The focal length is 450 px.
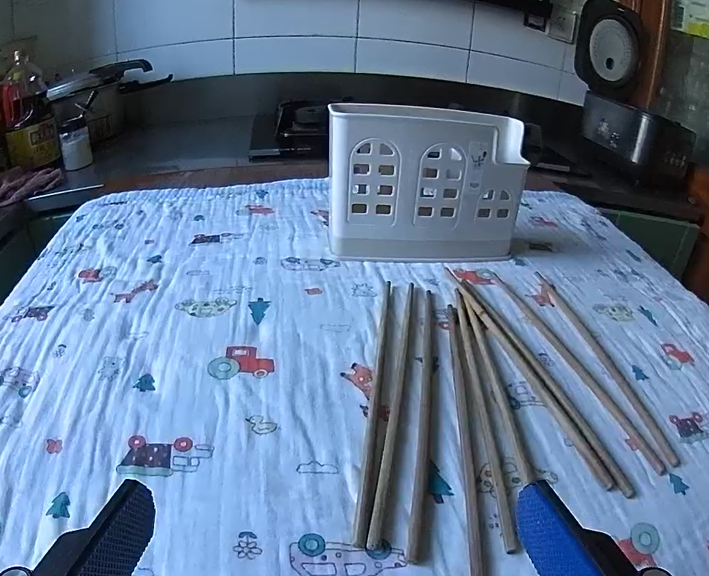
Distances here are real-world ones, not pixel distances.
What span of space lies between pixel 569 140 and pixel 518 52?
0.317m

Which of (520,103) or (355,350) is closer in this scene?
(355,350)

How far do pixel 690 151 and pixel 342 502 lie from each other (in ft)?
4.180

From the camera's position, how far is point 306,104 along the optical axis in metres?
1.036

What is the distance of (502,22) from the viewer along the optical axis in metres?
1.131

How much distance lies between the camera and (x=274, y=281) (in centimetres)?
40.1

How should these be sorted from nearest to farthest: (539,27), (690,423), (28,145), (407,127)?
1. (690,423)
2. (407,127)
3. (28,145)
4. (539,27)

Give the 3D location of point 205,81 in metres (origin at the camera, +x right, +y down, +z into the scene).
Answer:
(-0.392, -0.578, 1.094)

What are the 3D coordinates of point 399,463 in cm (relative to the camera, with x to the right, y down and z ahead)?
(2.6, 9.8, 23.9)

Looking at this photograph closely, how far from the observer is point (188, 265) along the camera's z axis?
0.423 metres

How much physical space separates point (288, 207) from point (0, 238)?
0.522 m

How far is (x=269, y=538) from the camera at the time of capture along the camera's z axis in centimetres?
19.4

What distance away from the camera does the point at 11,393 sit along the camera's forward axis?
0.841 ft

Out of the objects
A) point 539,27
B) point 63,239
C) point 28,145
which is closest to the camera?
point 63,239

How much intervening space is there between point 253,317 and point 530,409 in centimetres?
21.7

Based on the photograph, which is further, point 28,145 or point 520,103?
point 520,103

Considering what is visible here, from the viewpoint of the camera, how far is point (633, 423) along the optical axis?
27.1cm

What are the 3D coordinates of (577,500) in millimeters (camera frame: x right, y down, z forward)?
(132, 117, 217)

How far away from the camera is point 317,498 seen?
217mm

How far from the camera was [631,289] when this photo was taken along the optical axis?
44.1cm

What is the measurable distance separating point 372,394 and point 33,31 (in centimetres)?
138.4

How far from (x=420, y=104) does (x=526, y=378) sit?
110.3 centimetres

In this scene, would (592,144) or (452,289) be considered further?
(592,144)
